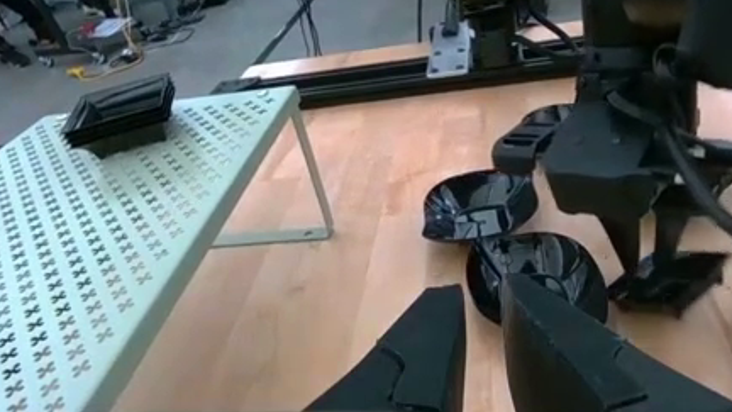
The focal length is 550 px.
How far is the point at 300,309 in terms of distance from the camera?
0.415m

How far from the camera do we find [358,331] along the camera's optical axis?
38.3 centimetres

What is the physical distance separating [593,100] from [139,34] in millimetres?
4316

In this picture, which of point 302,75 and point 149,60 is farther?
point 149,60

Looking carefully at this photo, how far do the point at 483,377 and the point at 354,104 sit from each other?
430 millimetres

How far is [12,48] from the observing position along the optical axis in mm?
4219

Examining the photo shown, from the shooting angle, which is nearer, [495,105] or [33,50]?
[495,105]

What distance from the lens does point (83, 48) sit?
3966 millimetres

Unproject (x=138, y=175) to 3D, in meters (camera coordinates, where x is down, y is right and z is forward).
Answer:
(-0.018, -0.135, 0.342)

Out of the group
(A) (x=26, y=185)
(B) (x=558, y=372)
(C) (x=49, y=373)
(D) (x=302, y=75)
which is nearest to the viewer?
(B) (x=558, y=372)

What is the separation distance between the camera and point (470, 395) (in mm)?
320

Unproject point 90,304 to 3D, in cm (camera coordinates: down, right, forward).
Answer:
(4.2, -11.8, 25.0)

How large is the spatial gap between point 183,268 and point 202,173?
0.262ft

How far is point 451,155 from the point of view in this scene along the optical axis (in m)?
0.536

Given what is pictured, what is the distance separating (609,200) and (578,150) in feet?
0.095

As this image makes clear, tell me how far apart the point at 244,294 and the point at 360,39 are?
2601 millimetres

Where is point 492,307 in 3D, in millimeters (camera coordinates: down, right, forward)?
(65, 81, 346)

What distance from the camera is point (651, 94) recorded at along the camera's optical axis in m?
0.256

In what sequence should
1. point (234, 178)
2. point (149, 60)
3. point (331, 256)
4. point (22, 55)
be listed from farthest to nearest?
point (22, 55) > point (149, 60) > point (331, 256) > point (234, 178)

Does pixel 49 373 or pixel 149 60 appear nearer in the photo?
pixel 49 373

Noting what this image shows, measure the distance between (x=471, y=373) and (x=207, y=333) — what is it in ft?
0.658

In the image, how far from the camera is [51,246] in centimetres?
29.8

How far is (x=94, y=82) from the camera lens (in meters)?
3.551
